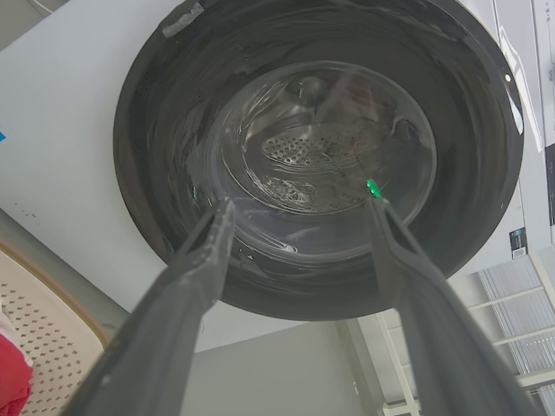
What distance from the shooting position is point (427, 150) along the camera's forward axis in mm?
412

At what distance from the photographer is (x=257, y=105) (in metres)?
0.419

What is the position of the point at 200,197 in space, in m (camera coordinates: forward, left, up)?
(0.471, 0.105, 0.015)

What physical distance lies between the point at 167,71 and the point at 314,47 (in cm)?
15.6

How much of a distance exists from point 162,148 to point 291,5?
0.223m

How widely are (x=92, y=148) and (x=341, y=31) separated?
34.7cm

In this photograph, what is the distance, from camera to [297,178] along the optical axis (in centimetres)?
51.2

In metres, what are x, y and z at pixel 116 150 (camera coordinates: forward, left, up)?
(0.408, 0.191, 0.069)

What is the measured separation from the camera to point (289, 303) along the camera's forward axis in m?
0.544

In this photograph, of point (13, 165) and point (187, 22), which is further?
point (13, 165)

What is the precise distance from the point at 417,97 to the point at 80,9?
377mm

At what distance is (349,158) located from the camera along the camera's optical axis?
0.480 metres

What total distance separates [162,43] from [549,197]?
1.979 feet

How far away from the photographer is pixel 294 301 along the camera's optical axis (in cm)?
54.2

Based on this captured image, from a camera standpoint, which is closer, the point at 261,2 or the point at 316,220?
the point at 261,2

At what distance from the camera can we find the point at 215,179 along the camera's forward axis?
472 mm

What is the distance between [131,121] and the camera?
1.267 feet

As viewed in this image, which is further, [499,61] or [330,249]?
[330,249]

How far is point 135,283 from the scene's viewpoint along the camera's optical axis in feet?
2.065

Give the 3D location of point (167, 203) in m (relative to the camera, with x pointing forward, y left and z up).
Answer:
(0.463, 0.147, 0.006)

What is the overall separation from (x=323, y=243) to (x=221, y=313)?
0.258 m
